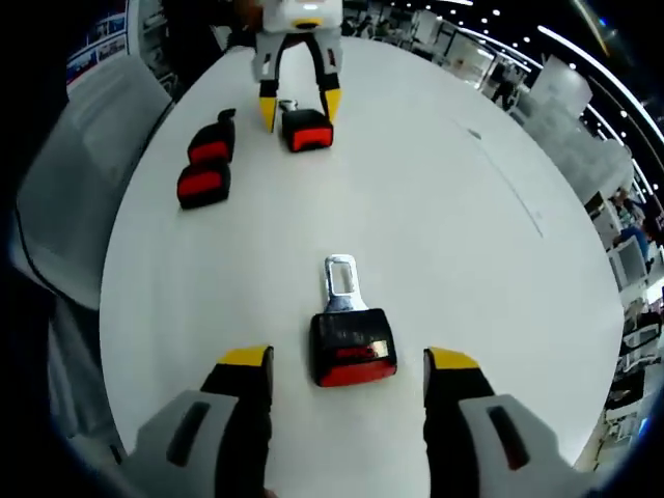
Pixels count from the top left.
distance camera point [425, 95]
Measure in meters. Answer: Depth: 0.409 m.
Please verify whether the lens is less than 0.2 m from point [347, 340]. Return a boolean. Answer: True
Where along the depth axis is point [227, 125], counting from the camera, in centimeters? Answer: Roughly 19.7 cm from the viewpoint.
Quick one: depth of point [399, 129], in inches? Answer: 11.2 in from the camera.
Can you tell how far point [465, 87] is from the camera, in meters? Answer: 0.652 m or so.
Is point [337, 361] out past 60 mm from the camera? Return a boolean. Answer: True
